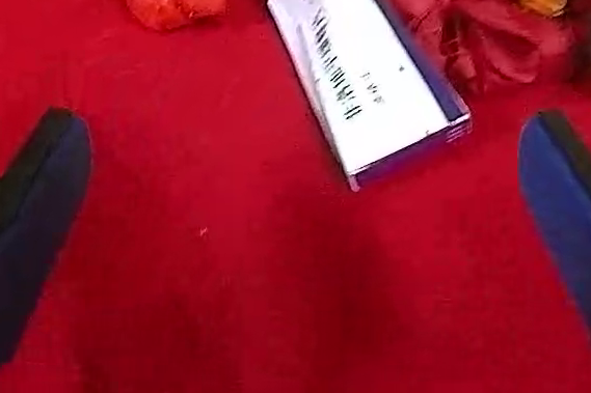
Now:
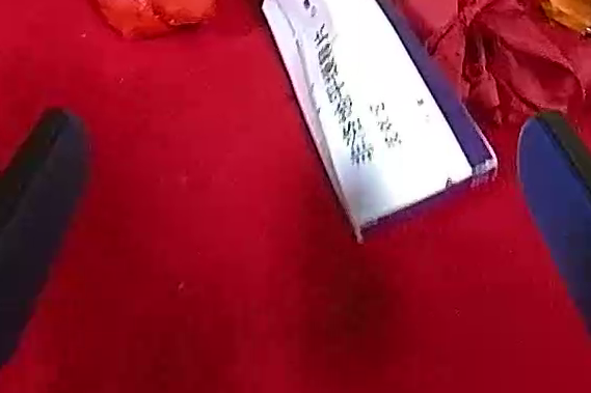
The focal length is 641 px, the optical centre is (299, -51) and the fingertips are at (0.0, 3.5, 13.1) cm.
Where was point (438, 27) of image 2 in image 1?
[419, 11]
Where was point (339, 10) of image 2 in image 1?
out of view
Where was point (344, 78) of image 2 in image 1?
[337, 53]
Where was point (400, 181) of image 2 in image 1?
[385, 135]
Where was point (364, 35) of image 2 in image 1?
[353, 17]
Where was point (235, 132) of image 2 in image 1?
[244, 108]
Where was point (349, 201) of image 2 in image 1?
[343, 157]
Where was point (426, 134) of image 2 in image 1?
[407, 93]
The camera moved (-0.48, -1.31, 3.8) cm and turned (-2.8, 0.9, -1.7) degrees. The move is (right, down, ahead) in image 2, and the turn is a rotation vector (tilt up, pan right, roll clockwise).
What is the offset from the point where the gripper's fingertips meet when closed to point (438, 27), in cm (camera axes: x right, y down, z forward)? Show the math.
Match in image 1: (419, 11)
Lens distortion: small
Corrected for the turn = (419, 11) rotated by (2.8, -0.9, 1.7) degrees = (407, -17)
Disparity in y = -17 - 27 = -44 px
Pixels from centre = -17 - (-51) = 34 px
Depth = (focal length × move down - pixels from centre × move ahead) / disparity = (641 × (-1.31) - 34 × 3.8) / (-44) = (-839.71 - 129.2) / (-44) = -968.91 / (-44) = 22.0 cm
Right of the camera = (x - centre x) × depth / focal length = (438 - 299) × 22.0 / 641 = 4.8 cm
Down from the camera = (y - centre y) × depth / focal length = (27 - (-51)) × 22.0 / 641 = 2.7 cm
From the fingertips = (right, down, depth) - fingertips = (4.8, 2.7, 22.0) - (0.0, 3.5, 13.1) = (4.8, -0.8, 8.9) cm
Is that point where the fingertips would close? no
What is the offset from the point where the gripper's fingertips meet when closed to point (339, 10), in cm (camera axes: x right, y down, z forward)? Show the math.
Match in image 1: out of view, so can't triangulate
Estimated depth ≈ 20.6 cm
Right of the camera = (x - centre x) × depth / focal length = (339 - 299) × 20.6 / 641 = 1.3 cm
Down from the camera = (y - centre y) × depth / focal length = (10 - (-51)) × 20.6 / 641 = 2.0 cm
From the fingertips = (right, down, depth) - fingertips = (1.3, 2.0, 20.6) - (0.0, 3.5, 13.1) = (1.3, -1.5, 7.5) cm
Is that point where the fingertips would close? no
